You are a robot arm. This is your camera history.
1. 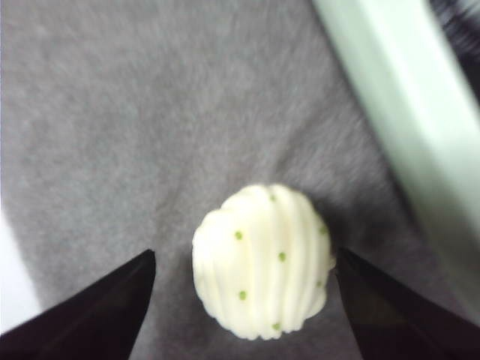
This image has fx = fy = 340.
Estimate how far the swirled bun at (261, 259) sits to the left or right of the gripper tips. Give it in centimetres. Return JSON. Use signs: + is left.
{"left_cm": -0.4}

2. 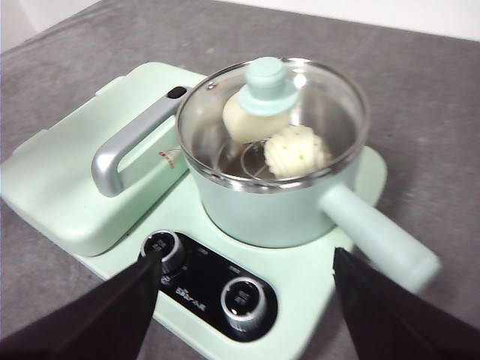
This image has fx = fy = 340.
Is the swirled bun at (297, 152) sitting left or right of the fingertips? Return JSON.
{"answer": "right"}

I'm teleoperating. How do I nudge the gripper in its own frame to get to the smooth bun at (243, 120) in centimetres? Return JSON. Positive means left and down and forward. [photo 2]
{"left_cm": 0.2, "down_cm": -0.7, "forward_cm": 21.7}

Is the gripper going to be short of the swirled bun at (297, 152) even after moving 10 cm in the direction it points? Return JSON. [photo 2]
{"answer": true}

